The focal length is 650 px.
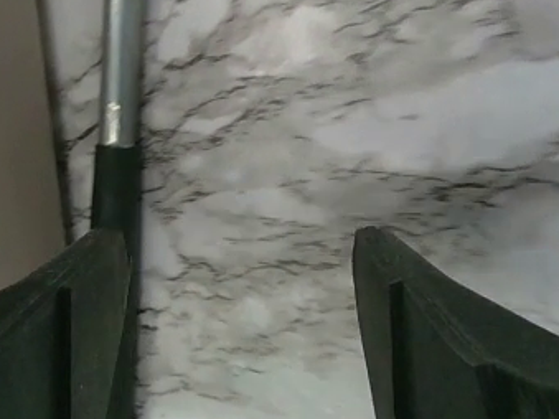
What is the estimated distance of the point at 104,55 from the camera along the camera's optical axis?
0.208 m

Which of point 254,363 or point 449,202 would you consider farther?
point 254,363

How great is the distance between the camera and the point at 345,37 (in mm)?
179

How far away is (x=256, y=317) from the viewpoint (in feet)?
0.708

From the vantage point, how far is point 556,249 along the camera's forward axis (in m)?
0.168

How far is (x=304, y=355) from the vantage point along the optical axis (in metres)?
0.211

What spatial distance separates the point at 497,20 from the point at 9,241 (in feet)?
0.526

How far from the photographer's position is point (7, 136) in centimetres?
20.5

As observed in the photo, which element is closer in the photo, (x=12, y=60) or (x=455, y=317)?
(x=455, y=317)

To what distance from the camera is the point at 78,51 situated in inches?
8.80

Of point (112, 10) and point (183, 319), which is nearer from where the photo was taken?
point (112, 10)

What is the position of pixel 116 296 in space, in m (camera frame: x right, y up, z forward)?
(-0.034, -0.018, 0.137)

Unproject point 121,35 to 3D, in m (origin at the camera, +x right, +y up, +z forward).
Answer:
(-0.051, 0.056, 0.204)

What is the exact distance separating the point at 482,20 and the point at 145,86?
11.0 cm

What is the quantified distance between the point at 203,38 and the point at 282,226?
0.064 meters

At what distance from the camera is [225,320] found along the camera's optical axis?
0.728 ft

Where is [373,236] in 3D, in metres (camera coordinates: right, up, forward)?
(0.020, -0.006, 0.137)

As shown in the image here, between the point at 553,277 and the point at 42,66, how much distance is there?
175mm

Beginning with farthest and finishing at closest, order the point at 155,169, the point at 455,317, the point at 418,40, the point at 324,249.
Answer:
the point at 155,169, the point at 324,249, the point at 418,40, the point at 455,317

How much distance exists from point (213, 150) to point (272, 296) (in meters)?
0.050

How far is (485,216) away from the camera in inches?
6.85

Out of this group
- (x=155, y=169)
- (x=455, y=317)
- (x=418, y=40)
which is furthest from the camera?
(x=155, y=169)

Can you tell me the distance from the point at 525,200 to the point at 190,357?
0.127 m
